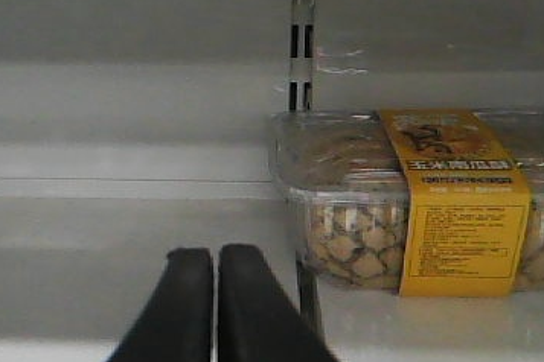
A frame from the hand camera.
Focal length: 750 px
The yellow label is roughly 7.3 cm across.
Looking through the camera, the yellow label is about 47.1 cm away.
